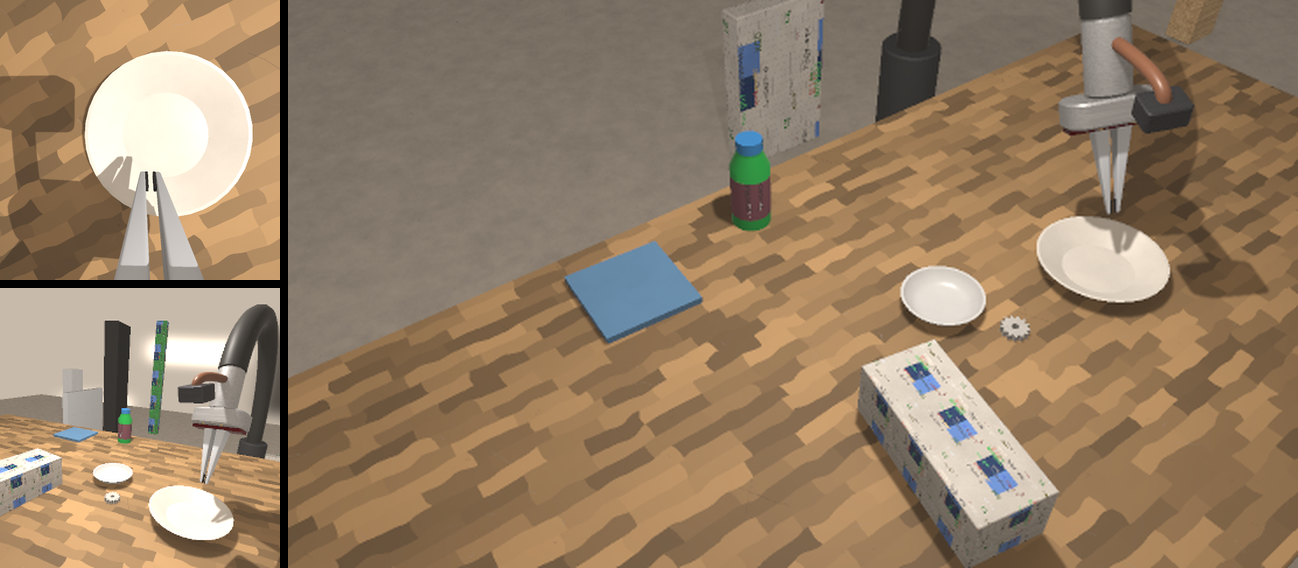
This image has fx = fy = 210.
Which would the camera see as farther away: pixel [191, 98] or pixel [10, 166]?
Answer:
pixel [10, 166]
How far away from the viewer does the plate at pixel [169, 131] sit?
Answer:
199 millimeters
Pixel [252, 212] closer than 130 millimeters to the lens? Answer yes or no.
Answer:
no
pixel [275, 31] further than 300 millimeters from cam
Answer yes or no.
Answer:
no
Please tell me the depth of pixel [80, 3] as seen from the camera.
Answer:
200 millimeters
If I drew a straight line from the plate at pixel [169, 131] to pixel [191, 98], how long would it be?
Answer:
35 millimeters
